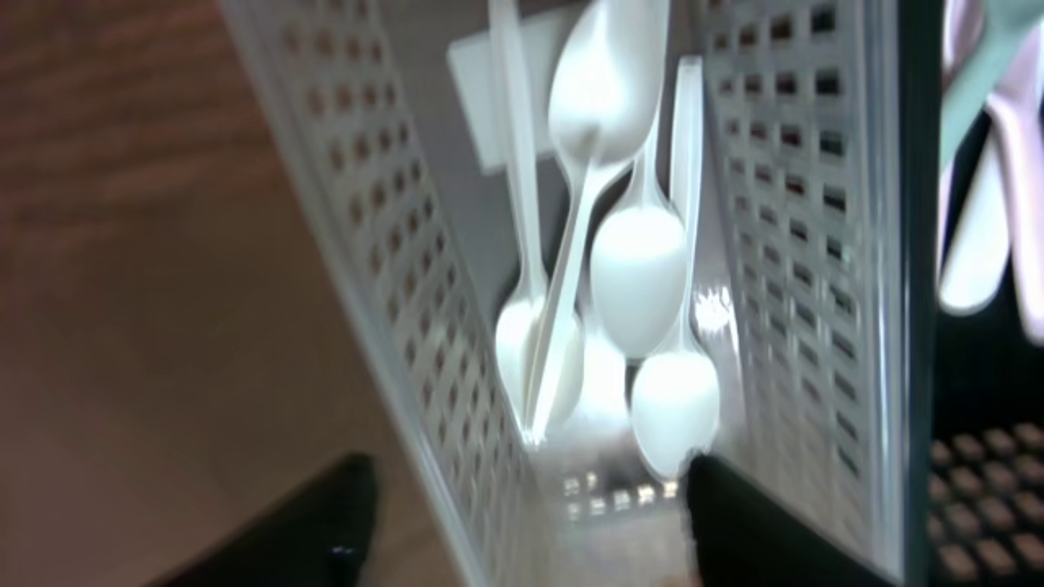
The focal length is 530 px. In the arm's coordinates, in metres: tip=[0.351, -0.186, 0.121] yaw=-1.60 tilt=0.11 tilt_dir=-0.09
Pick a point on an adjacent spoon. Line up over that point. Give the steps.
Adjacent spoon: at (524, 308)
Where the gripper would land: (522, 275)
Offset right in the picture ~ 0.001 m
Offset up in the picture ~ -0.013 m
Picture right, in the arm's axes = (cos(yaw), sin(yaw)) = (cos(-1.60), sin(-1.60)) = (-0.029, -1.000)
Picture up, in the arm's axes = (-sin(yaw), cos(yaw)) = (1.000, -0.029)
Move = offset right * picture right + offset up * picture up = 0.001 * (-0.029, -1.000) + (-0.013) * (1.000, -0.029) = (-0.013, -0.001) m
Target = tip + move = (0.351, -0.186) + (-0.013, -0.001) = (0.338, -0.187) m
Length of the move = sqrt((-0.013)**2 + (-0.001)**2) = 0.013 m
Lined up before moving (within 0.02 m)? 0.013 < 0.02, so yes
